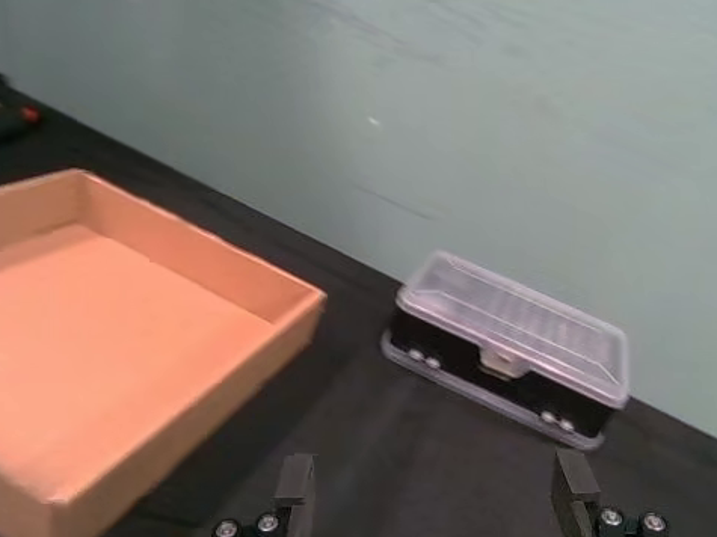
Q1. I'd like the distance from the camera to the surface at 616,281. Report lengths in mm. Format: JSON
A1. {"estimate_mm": 680}

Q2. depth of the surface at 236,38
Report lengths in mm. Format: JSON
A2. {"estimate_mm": 799}

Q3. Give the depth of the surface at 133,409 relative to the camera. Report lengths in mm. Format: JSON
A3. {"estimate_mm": 305}

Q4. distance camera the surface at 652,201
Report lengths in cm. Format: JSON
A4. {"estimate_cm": 63.3}

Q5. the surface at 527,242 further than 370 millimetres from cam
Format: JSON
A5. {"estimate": true}

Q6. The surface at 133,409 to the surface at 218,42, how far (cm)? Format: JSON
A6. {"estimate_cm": 64.0}

